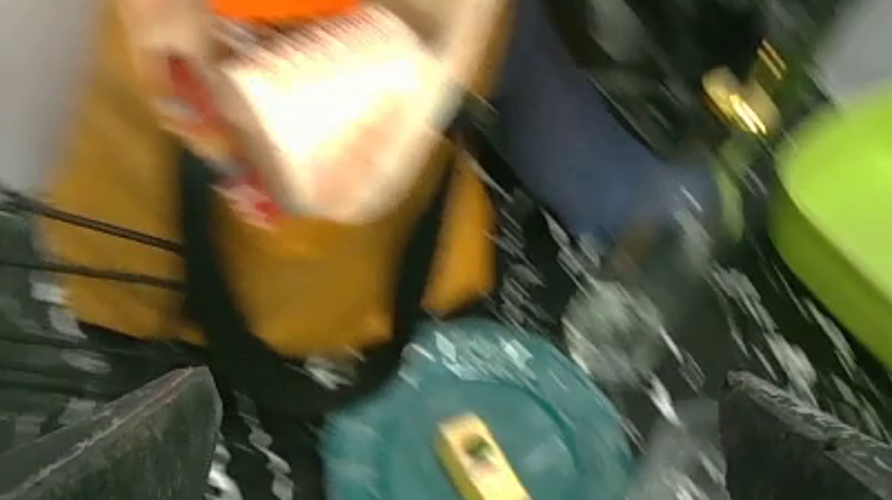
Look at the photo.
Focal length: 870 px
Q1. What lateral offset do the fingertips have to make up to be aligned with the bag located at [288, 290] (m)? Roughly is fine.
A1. left by 0.10

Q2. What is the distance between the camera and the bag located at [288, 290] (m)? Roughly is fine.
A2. 0.45

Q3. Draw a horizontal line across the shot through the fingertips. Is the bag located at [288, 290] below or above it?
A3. above

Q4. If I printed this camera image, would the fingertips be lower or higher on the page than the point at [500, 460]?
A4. higher

